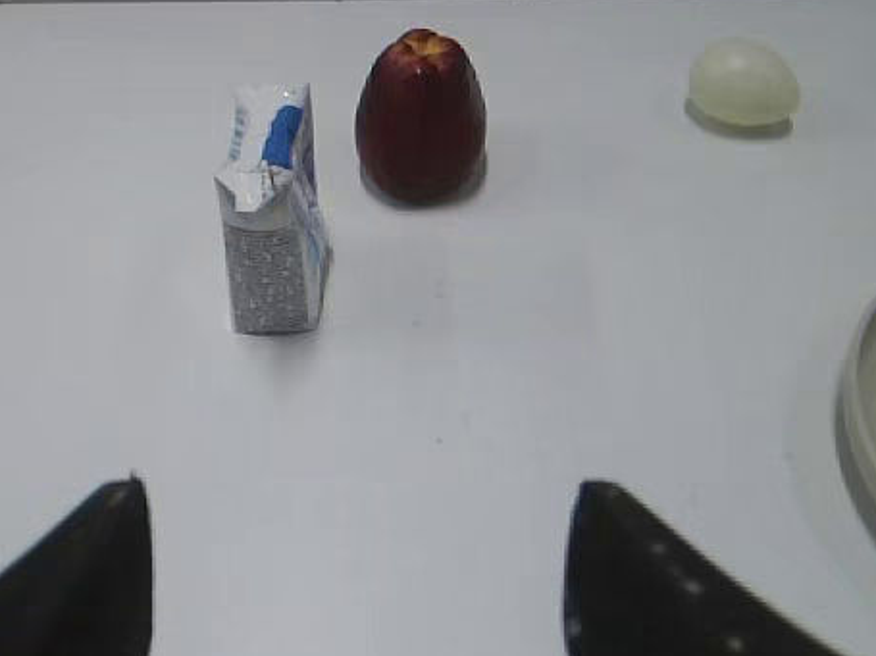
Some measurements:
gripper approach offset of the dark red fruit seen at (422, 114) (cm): 33.4
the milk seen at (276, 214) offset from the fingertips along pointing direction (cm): 25.6
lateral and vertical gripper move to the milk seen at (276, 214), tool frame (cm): left 2.9, then down 2.4
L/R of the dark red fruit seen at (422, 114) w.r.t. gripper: right
